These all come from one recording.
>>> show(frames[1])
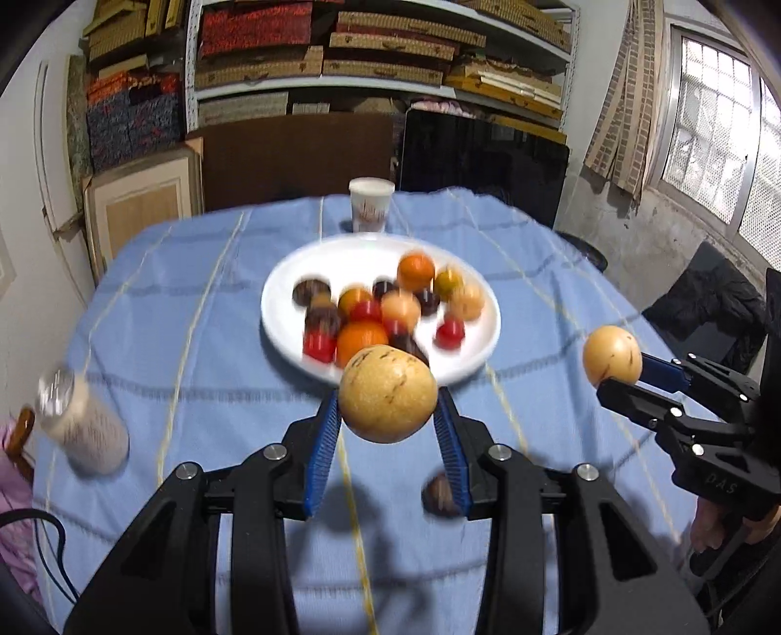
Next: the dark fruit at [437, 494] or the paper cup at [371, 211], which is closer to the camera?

The dark fruit.

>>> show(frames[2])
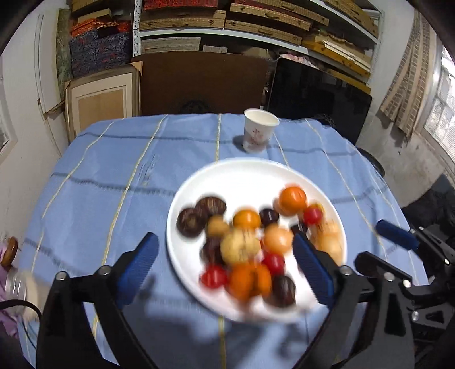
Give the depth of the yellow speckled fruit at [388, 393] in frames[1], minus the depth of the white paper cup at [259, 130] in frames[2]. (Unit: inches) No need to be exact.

-9 inches.

